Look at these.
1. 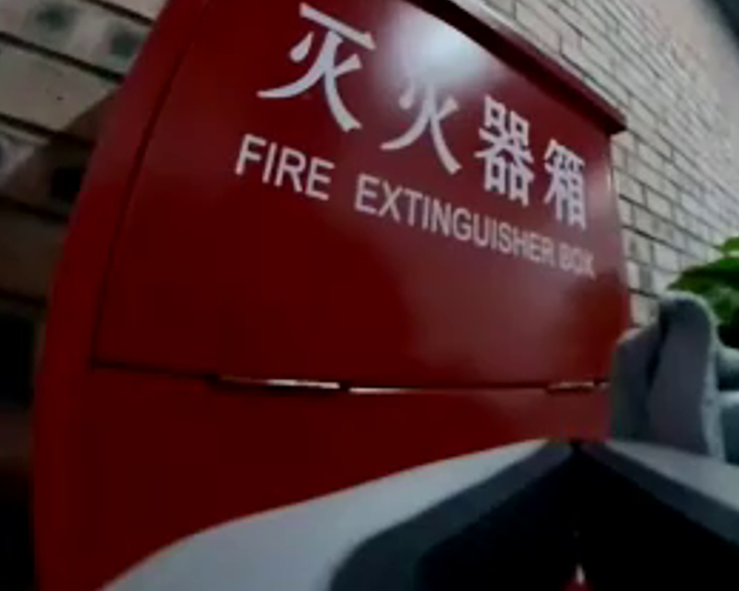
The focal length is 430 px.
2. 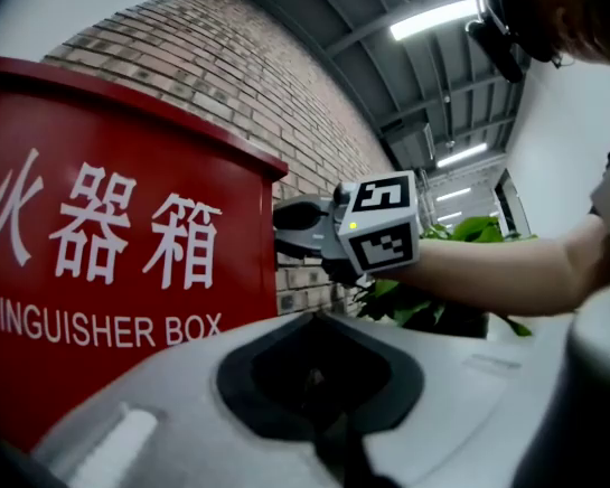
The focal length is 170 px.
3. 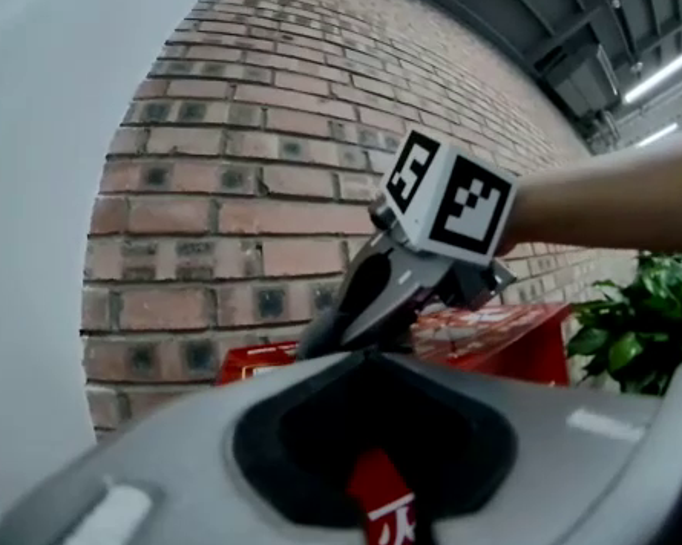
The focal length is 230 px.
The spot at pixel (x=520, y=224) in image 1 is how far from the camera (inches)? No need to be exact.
10 inches
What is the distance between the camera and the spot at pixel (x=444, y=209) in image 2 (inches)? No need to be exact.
133 inches
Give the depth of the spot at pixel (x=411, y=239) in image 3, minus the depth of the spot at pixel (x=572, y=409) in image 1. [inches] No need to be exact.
-5 inches
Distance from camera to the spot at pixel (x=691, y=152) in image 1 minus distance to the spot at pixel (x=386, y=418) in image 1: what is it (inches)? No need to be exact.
28 inches
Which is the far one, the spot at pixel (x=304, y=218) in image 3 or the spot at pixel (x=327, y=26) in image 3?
the spot at pixel (x=327, y=26) in image 3
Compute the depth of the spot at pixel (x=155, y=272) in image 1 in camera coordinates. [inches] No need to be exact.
6 inches
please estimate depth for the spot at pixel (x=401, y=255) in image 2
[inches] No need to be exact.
6 inches
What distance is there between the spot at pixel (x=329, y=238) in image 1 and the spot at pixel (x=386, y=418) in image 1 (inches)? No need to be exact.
3 inches
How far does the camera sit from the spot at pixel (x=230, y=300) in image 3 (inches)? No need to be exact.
11 inches
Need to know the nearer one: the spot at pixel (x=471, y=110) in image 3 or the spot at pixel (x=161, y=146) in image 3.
the spot at pixel (x=161, y=146) in image 3
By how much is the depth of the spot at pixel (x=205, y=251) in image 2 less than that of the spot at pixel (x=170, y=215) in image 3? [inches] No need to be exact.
6 inches
